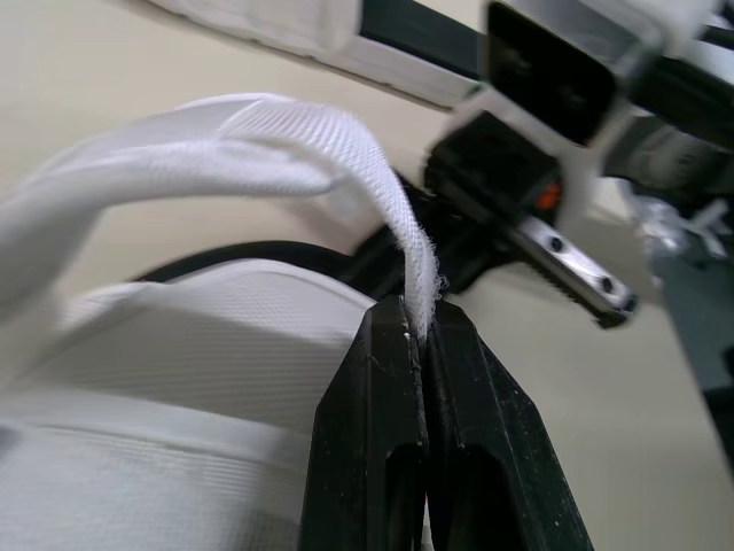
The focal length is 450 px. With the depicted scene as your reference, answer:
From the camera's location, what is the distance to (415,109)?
11.22 inches

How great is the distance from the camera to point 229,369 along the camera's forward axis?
10.3 cm

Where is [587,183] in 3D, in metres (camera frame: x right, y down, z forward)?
(0.078, -0.033, 0.158)

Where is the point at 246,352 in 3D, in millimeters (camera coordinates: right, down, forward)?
(-29, 18, 107)

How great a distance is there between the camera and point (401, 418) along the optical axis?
6.1 cm

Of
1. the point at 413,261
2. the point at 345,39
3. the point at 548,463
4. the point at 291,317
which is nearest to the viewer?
the point at 548,463

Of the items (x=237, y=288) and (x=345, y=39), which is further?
(x=345, y=39)

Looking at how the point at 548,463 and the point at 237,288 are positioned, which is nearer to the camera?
the point at 548,463

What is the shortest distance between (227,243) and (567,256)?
0.123m

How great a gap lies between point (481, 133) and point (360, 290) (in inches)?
2.52

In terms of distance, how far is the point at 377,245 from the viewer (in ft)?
0.500

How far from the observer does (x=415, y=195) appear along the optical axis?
159 millimetres

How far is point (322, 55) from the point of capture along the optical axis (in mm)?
275

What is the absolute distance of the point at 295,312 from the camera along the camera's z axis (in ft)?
0.382

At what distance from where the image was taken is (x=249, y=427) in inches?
3.72

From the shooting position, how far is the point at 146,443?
0.090 meters

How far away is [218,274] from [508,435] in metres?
0.085

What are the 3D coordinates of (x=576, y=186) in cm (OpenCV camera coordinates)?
(7.3, -3.1, 15.7)

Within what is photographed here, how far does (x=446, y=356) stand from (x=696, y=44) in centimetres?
10.0

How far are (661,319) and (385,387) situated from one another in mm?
240

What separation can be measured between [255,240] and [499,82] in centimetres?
10.7

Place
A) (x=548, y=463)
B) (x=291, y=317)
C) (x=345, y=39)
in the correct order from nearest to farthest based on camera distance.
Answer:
1. (x=548, y=463)
2. (x=291, y=317)
3. (x=345, y=39)
